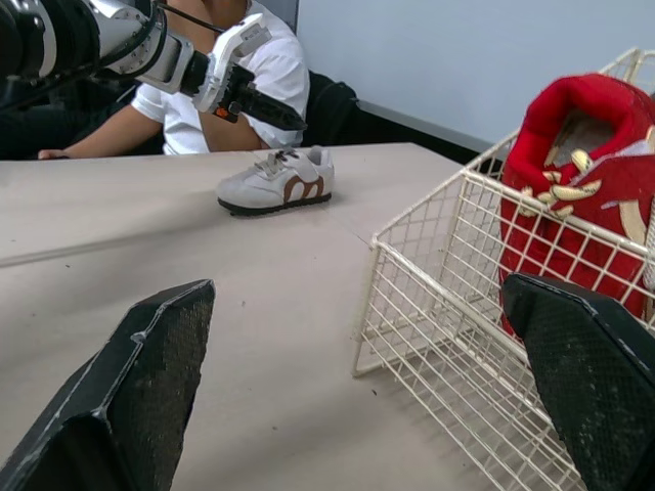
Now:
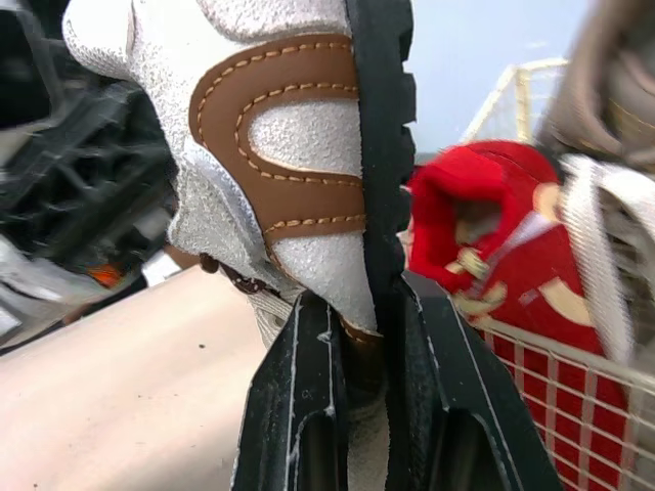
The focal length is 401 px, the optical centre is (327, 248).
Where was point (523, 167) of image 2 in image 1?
[647, 105]
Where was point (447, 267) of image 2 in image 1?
[539, 170]
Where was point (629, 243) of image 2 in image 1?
out of view
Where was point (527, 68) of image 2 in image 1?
[644, 52]
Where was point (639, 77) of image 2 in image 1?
out of view
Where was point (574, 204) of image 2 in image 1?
out of view
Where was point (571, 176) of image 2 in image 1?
out of view
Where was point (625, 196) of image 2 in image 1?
out of view
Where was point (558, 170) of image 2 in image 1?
out of view
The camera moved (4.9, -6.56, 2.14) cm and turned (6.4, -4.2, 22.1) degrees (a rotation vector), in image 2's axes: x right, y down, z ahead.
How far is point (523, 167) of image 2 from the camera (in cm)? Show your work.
Match in image 1: (647, 105)
Lens distortion: small
With the camera's turn undone = (647, 105) rotated by (-6.4, 4.2, -22.1) degrees = (608, 32)
Shift in y = 32 - 167 = -135 px
Pixels from centre = 32 - 248 = -216 px
Depth = (focal length * move down - pixels from centre * move ahead) / shift = (401 * (-6.56) - (-216) * 2.14) / (-135) = (-2630.56 - (-462.24)) / (-135) = -2168.32 / (-135) = 16.1 cm
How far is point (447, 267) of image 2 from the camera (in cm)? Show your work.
Match in image 1: (539, 170)
Lens distortion: small
With the camera's turn undone = (539, 170) rotated by (-6.4, 4.2, -22.1) degrees = (533, 132)
Shift in y = 132 - 267 = -135 px
Pixels from centre = 132 - 248 = -116 px
Depth = (focal length * move down - pixels from centre * move ahead) / shift = (401 * (-6.56) - (-116) * 2.14) / (-135) = (-2630.56 - (-248.24)) / (-135) = -2382.32 / (-135) = 17.6 cm
